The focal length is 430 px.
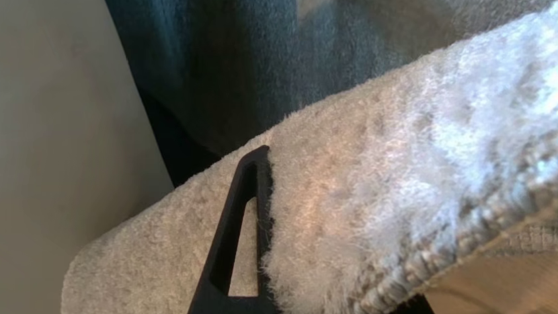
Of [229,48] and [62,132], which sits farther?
[229,48]

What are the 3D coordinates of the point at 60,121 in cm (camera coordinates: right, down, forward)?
(-11.4, -1.8, 22.1)

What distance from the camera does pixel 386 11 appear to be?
26.1 cm

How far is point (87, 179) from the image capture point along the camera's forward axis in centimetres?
24.7

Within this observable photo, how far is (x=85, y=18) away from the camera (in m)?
0.213

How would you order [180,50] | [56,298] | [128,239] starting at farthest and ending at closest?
[180,50], [56,298], [128,239]

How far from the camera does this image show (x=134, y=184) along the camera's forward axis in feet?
0.915

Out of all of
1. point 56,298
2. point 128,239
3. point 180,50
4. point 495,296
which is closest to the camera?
point 128,239

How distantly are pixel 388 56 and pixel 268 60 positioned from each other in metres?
0.127

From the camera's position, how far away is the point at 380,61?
0.284 meters

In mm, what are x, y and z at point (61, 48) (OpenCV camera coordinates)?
(-106, -53, 208)

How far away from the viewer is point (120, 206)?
274 millimetres

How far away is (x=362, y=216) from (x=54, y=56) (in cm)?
17.9

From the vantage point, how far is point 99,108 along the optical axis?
237 millimetres

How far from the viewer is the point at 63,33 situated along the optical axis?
20.6cm

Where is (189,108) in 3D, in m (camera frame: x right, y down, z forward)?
(-0.114, -0.060, 0.546)

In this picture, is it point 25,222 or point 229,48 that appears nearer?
point 25,222

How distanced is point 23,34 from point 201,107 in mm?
331

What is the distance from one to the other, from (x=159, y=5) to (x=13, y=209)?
311mm

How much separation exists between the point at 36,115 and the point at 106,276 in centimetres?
8.7

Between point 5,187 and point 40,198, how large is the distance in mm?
20

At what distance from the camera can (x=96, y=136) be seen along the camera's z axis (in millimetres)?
243

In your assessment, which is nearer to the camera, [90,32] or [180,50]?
[90,32]
